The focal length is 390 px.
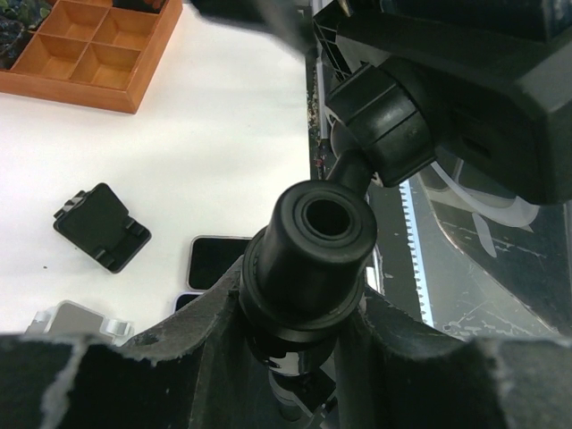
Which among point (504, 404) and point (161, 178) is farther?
point (161, 178)

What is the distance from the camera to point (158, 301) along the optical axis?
1.575 ft

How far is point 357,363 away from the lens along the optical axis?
89mm

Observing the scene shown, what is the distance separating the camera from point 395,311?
0.091 m

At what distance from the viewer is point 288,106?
0.631 m

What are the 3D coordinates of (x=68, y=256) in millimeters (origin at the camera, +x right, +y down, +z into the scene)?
(-279, 53, 501)

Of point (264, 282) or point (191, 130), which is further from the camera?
point (191, 130)

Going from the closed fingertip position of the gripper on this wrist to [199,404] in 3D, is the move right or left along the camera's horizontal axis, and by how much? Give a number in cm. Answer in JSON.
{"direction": "left", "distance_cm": 1.8}

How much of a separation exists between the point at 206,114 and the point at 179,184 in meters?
0.132

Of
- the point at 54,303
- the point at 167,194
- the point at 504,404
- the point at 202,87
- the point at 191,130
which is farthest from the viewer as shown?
the point at 202,87

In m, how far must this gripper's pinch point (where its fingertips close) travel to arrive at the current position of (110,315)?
0.399

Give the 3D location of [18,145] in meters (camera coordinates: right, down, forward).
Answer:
(-0.392, -0.101, 0.573)

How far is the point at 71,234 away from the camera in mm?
431

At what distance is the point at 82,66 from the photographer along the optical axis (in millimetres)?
597

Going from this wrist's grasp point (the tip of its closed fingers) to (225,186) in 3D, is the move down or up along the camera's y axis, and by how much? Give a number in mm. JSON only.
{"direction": "up", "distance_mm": 59}

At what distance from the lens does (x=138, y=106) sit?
61.5cm

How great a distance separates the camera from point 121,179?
55.5 cm

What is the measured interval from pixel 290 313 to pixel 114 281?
1.470 ft

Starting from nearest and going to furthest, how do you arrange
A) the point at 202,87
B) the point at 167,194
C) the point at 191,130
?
the point at 167,194 → the point at 191,130 → the point at 202,87

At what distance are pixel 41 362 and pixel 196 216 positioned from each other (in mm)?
511

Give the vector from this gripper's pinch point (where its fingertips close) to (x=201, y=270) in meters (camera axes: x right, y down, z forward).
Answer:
(-0.109, 0.052, 0.343)

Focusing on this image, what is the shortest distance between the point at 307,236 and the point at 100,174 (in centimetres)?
54.4

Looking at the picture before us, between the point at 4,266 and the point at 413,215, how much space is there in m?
0.544

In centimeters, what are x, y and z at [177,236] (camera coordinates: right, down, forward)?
(-14.5, 2.9, 52.0)

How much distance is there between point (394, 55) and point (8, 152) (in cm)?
62.3

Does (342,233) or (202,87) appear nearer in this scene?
(342,233)

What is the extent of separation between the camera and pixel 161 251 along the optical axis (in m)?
0.510
